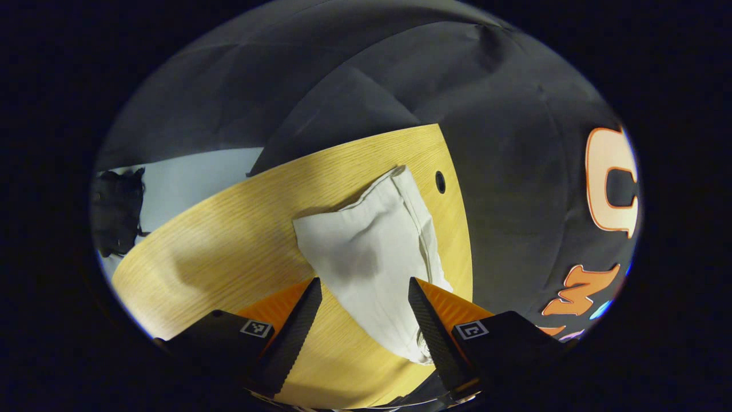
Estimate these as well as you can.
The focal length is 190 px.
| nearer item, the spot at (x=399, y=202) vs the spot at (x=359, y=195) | the spot at (x=359, y=195) |
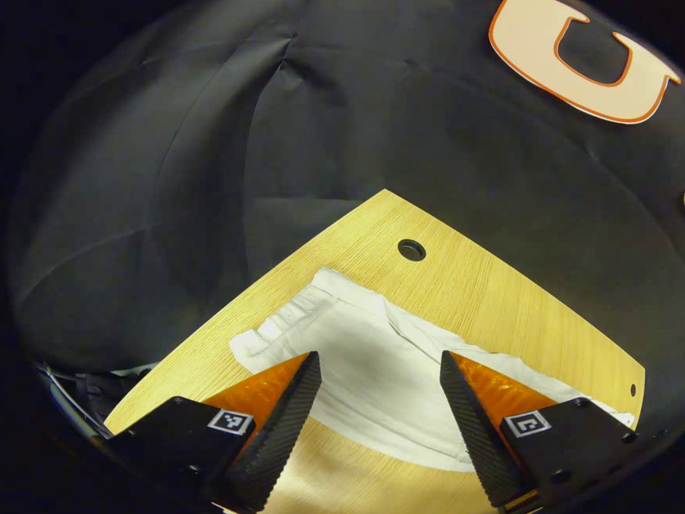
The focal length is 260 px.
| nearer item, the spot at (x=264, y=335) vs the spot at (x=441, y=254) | the spot at (x=264, y=335) |
